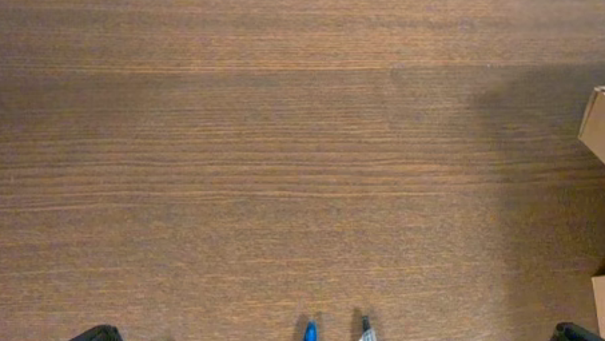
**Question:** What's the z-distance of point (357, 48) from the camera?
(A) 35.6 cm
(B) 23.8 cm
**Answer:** A

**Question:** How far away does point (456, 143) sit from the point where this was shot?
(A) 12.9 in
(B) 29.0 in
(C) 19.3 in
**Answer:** A

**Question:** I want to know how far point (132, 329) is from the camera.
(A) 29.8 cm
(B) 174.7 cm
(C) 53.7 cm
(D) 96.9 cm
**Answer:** A

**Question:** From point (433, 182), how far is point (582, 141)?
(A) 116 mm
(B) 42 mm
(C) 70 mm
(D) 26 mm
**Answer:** A

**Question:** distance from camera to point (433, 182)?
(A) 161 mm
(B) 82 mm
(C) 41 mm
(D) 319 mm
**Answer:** D

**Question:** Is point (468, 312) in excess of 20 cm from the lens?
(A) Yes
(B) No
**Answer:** A

